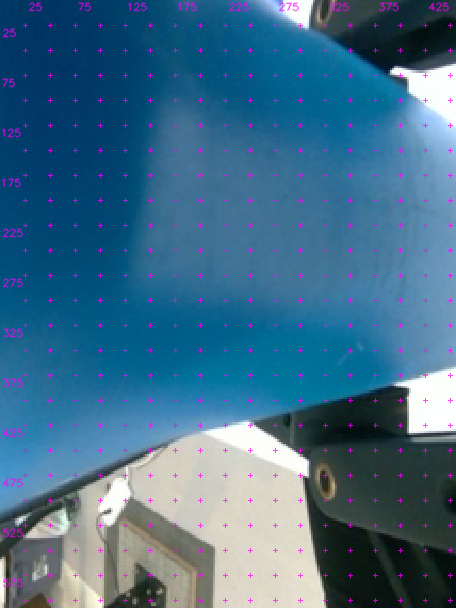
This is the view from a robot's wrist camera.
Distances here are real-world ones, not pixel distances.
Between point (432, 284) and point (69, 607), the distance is 2.90 meters.
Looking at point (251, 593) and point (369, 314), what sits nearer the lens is point (369, 314).
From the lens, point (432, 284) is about 0.07 meters away.
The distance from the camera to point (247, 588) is 1.31 meters.
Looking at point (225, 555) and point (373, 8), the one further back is point (225, 555).
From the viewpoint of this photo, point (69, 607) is 2.24 meters away.
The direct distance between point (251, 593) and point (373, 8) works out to 1.58 meters.
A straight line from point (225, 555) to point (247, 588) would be 0.12 meters long.
